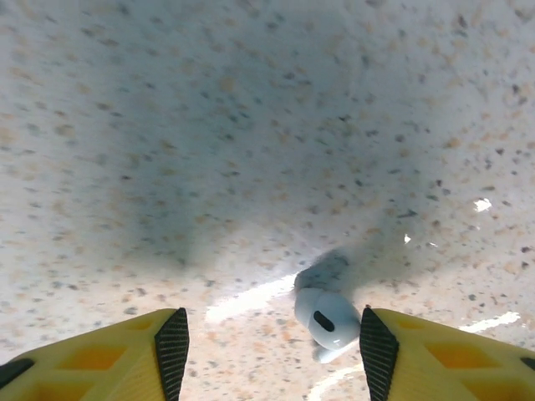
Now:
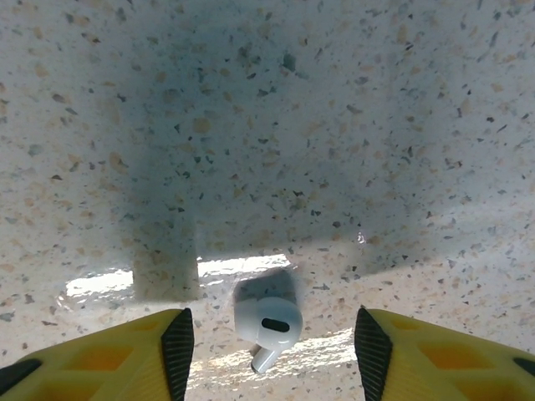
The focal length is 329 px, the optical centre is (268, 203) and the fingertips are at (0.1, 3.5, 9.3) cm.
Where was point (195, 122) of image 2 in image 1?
[219, 82]
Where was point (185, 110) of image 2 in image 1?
[206, 75]
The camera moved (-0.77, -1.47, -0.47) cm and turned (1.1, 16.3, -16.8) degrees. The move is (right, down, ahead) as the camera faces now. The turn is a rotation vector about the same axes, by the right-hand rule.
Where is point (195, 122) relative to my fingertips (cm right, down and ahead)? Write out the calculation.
Same point in image 1: (219, 82)
Lens distortion: small
Corrected for the turn = (219, 82) rotated by (-1.1, -16.3, 16.8) degrees = (159, 57)
Disparity in y = 57 - 122 = -65 px
Pixels from centre = 57 - 203 = -146 px
Depth = (focal length × move down - pixels from centre × move ahead) / disparity = (329 × (-1.47) - (-146) × (-0.47)) / (-65) = (-483.63 - 68.62) / (-65) = -552.25 / (-65) = 8.5 cm
Right of the camera = (x - centre x) × depth / focal length = (195 - 268) × 8.5 / 329 = -1.9 cm
Down from the camera = (y - centre y) × depth / focal length = (122 - 203) × 8.5 / 329 = -2.1 cm
Offset = (right, down, depth) - fingertips = (-1.9, -2.1, 8.5) - (0.1, 3.5, 9.3) = (-2.0, -5.6, -0.8) cm
Between the fingers? no
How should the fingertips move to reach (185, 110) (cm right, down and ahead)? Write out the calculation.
Same point in image 1: (206, 75)
Lens distortion: small
Corrected for the turn = (206, 75) rotated by (-1.1, -16.3, 16.8) degrees = (147, 44)
Disparity in y = 44 - 110 = -66 px
Pixels from centre = 44 - 203 = -159 px
Depth = (focal length × move down - pixels from centre × move ahead) / disparity = (329 × (-1.47) - (-159) × (-0.47)) / (-66) = (-483.63 - 74.73) / (-66) = -558.36 / (-66) = 8.5 cm
Right of the camera = (x - centre x) × depth / focal length = (185 - 268) × 8.5 / 329 = -2.1 cm
Down from the camera = (y - centre y) × depth / focal length = (110 - 203) × 8.5 / 329 = -2.4 cm
Offset = (right, down, depth) - fingertips = (-2.1, -2.4, 8.5) - (0.1, 3.5, 9.3) = (-2.2, -5.9, -0.8) cm
Between the fingers? no
